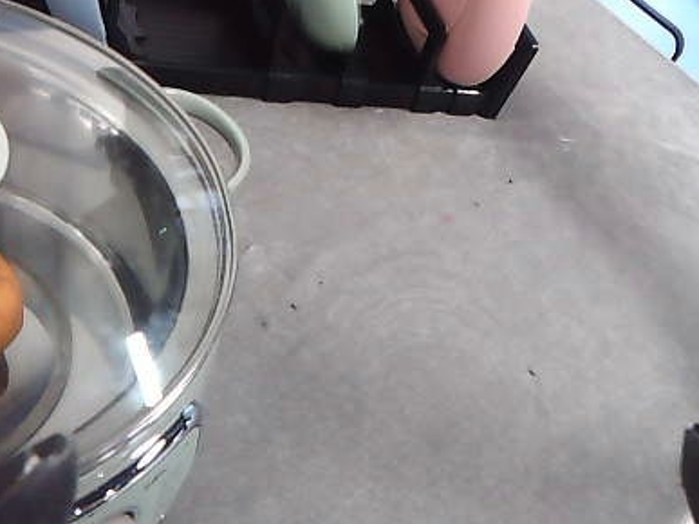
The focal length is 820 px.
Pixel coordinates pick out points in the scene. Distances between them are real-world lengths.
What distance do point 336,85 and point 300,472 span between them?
0.322m

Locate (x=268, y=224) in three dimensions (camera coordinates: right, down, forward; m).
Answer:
(-0.054, -0.025, 0.546)

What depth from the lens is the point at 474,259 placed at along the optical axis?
59.6 cm

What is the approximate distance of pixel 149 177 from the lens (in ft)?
1.216

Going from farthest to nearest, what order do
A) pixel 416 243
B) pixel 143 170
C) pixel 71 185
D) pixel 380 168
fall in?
pixel 380 168
pixel 416 243
pixel 71 185
pixel 143 170

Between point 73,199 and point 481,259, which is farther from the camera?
point 481,259

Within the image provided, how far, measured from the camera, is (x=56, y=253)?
422mm

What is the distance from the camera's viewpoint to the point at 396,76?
26.67 inches

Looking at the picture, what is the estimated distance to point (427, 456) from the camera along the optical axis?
0.473m

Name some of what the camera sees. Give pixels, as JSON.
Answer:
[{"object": "closed glass lid", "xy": [98, 239]}]

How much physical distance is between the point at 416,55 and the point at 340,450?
367mm

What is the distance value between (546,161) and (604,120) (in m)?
0.123

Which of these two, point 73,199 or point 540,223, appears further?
point 540,223

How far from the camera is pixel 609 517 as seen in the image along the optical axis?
0.489 m

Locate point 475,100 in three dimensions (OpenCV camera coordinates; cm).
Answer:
(10.9, -14.0, 70.1)

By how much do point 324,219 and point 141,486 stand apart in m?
0.301

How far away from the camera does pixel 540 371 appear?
547mm

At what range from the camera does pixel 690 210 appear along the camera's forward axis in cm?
74.5
